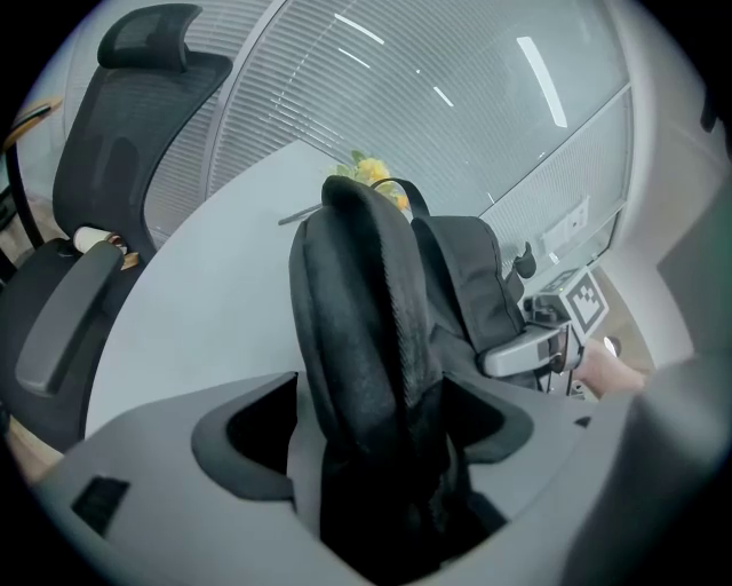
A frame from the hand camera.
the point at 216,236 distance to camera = 12.3 centimeters
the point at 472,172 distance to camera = 55.1 centimeters
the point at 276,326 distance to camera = 12.1 centimeters
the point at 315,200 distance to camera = 25.8 centimeters
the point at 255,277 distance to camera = 13.0 centimeters
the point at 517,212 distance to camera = 69.2 centimeters
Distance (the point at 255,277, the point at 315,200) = 18.8 centimeters
